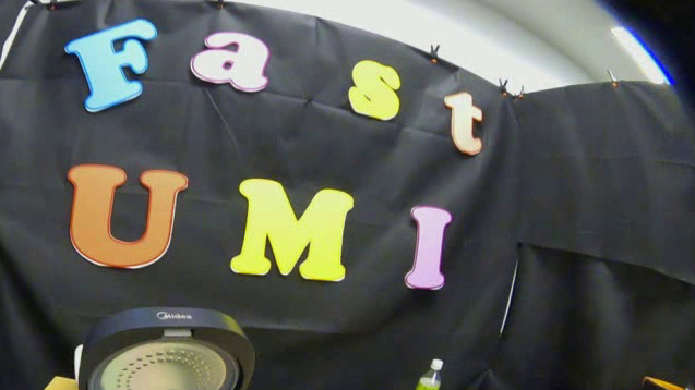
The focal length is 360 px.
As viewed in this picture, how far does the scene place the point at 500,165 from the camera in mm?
1136

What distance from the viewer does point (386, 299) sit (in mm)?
973

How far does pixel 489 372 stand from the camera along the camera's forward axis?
99.4 centimetres

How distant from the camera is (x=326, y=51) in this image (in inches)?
40.64

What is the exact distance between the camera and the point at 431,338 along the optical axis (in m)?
0.98

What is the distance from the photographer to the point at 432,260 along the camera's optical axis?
102.9 cm

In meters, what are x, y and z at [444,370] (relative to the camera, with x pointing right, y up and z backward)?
(0.356, -0.585, -0.960)

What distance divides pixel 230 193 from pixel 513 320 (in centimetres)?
98.7

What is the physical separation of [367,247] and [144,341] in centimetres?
77.5

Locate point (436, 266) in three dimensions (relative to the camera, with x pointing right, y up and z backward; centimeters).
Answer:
(28.1, -22.5, -102.9)

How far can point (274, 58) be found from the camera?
3.122 feet

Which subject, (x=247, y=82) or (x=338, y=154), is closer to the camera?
(x=247, y=82)

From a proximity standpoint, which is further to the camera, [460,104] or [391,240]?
[460,104]

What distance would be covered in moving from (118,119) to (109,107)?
0.162ft

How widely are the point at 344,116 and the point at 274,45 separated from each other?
315mm

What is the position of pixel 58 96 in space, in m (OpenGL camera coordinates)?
(-0.708, 0.368, -0.672)

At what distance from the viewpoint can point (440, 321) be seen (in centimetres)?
99.8

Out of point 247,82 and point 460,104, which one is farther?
point 460,104

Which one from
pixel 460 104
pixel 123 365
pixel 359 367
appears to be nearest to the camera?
pixel 123 365

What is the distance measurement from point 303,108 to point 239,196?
345mm

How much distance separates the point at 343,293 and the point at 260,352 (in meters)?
0.30

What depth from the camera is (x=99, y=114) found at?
0.73m

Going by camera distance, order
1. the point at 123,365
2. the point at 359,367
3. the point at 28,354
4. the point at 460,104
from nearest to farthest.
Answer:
the point at 123,365
the point at 28,354
the point at 359,367
the point at 460,104
